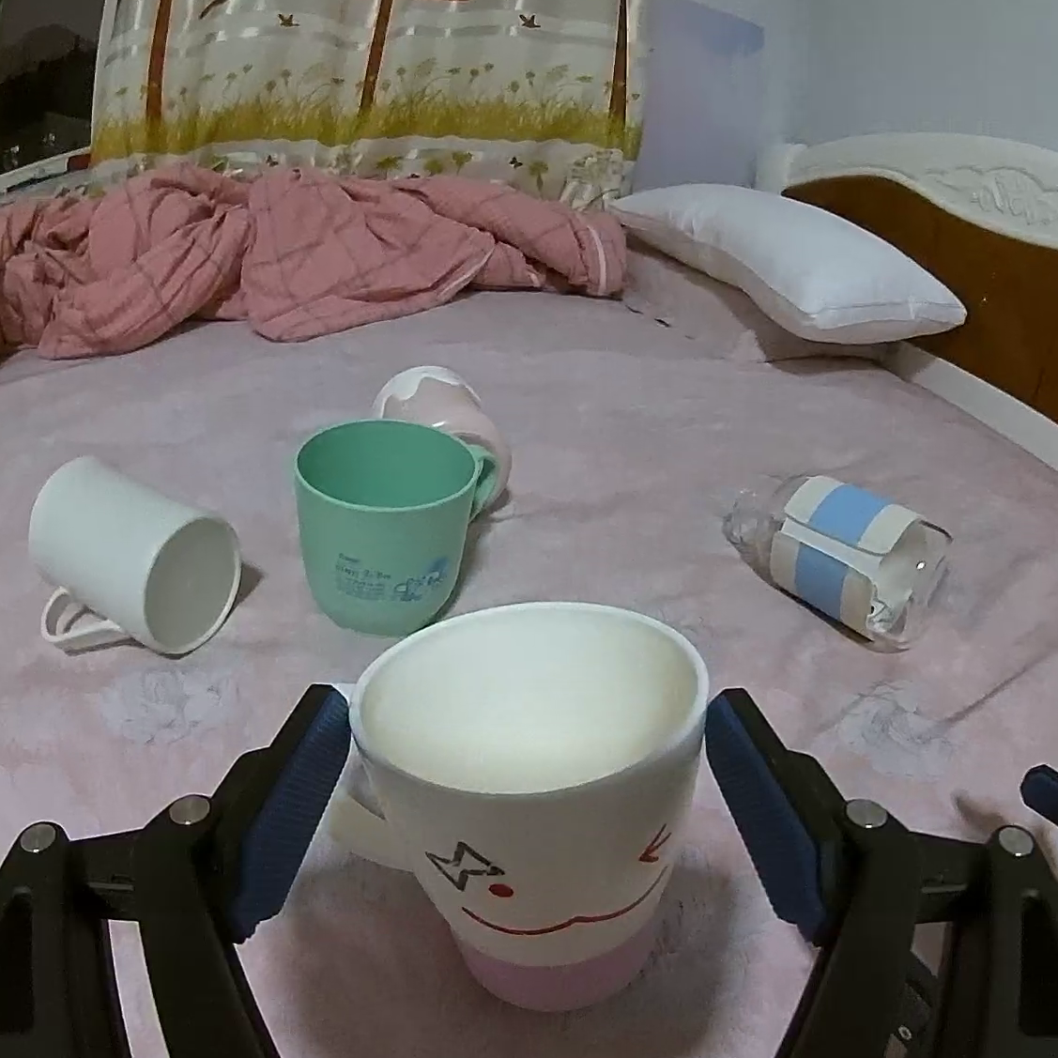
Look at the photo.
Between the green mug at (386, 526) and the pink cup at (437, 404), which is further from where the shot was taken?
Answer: pink cup
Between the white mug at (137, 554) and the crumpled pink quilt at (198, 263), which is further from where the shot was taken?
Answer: crumpled pink quilt
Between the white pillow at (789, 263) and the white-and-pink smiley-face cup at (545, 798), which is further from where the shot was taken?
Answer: white pillow
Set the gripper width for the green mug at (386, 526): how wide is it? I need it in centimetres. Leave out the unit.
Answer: 8.6
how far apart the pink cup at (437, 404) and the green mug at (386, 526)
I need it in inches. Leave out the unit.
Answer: 5.4
